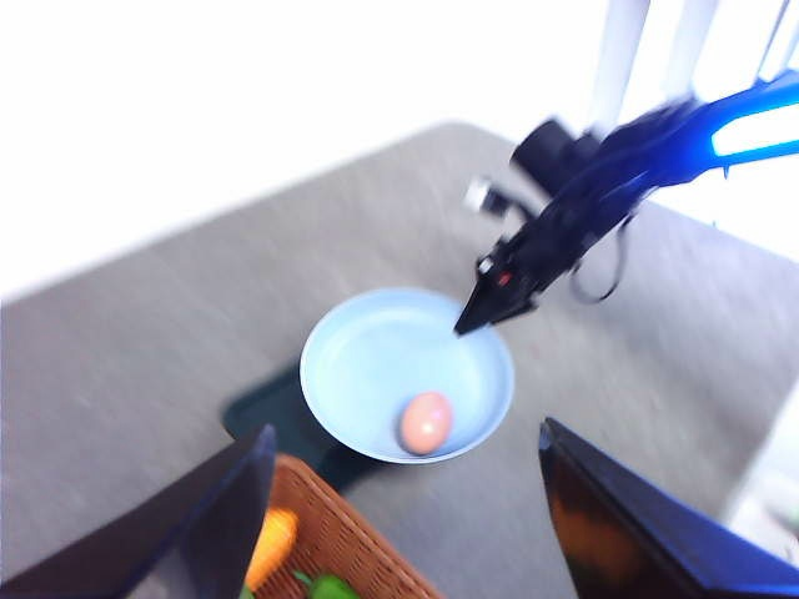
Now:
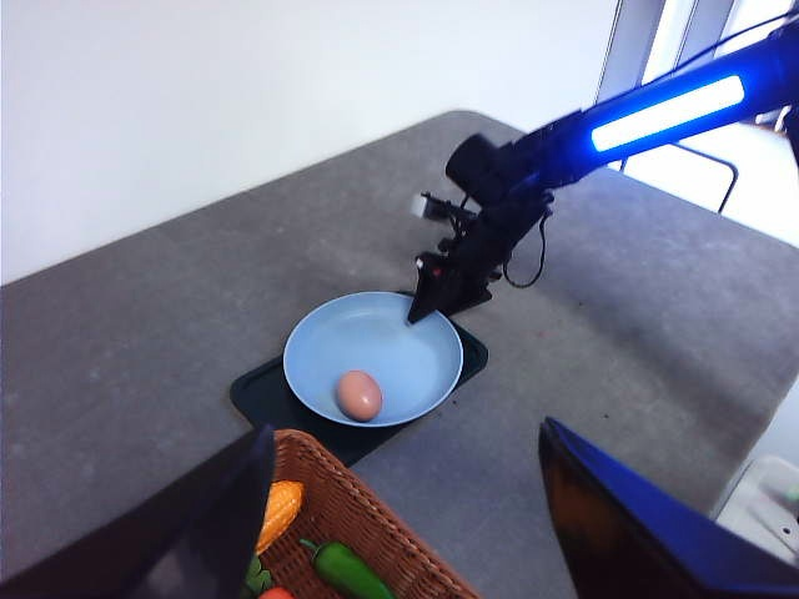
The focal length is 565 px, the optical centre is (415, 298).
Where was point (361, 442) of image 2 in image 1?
[359, 472]
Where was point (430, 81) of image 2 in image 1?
[423, 94]
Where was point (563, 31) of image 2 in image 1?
[556, 42]
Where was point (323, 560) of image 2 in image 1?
[319, 594]
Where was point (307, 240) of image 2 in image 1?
[300, 257]
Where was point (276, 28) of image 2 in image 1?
[267, 44]
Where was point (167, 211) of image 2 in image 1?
[158, 229]
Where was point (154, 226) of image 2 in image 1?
[144, 245]
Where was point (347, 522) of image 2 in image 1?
[342, 554]
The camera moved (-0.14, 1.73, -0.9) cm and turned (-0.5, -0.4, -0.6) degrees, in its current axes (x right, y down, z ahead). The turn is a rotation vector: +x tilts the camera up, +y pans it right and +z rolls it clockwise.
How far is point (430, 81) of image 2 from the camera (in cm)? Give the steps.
Match in image 1: (423, 94)
Lens distortion: small
With the camera's turn undone = (423, 94) rotated by (0.5, 0.4, 0.6) degrees = (429, 88)
Disparity in y = 88 - 81 = 7 px, too small to triangulate
Depth ≈ 114.2 cm
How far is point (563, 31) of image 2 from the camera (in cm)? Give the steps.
Match in image 1: (556, 42)
Lens distortion: small
With the camera's turn undone = (556, 42) rotated by (0.5, 0.4, 0.6) degrees = (563, 37)
Disparity in y = 37 - 31 = 6 px, too small to triangulate
Depth ≈ 138.5 cm
